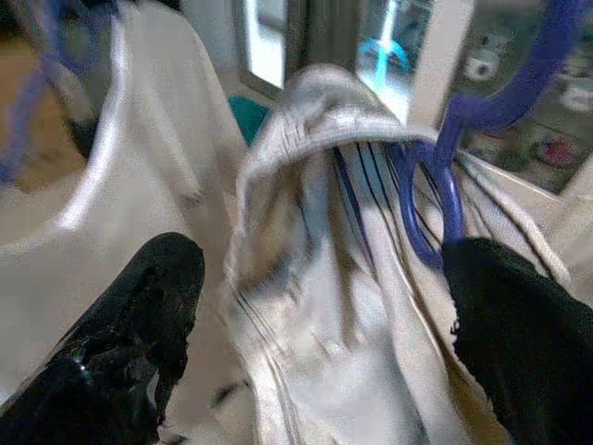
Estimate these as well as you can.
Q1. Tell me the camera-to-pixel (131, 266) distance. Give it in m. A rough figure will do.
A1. 0.08 m

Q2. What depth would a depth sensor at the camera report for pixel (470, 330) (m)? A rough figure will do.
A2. 0.09 m

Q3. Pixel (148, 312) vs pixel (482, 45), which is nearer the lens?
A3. pixel (148, 312)

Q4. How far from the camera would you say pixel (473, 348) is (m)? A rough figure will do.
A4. 0.09 m

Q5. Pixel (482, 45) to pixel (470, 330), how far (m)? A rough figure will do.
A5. 0.69 m

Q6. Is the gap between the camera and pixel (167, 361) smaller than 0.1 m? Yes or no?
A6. yes

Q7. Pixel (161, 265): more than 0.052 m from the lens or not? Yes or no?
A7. yes

